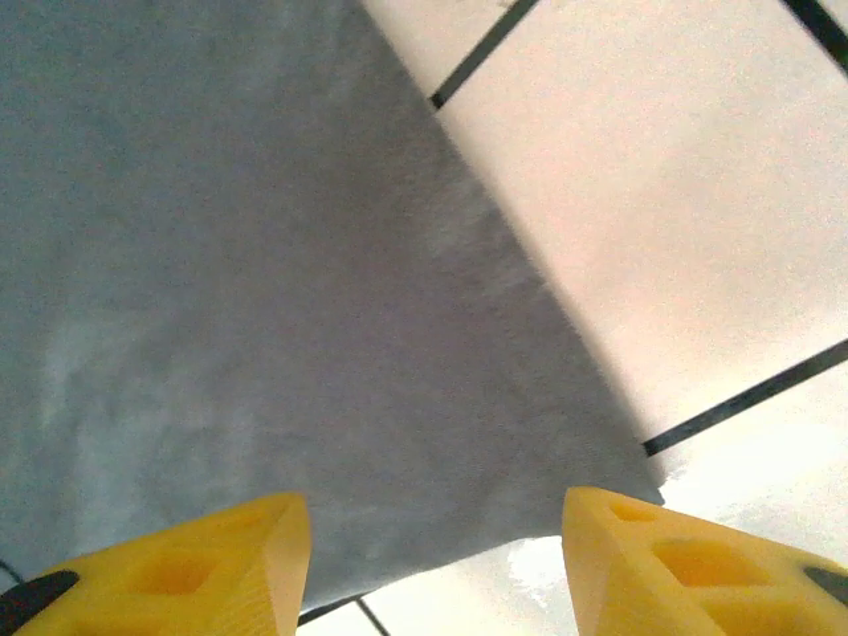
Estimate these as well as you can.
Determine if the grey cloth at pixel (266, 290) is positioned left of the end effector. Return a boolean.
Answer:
true
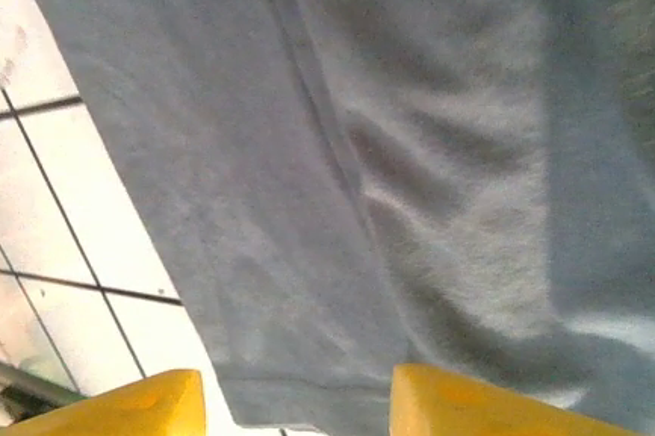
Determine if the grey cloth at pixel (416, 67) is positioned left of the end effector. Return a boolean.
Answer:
false
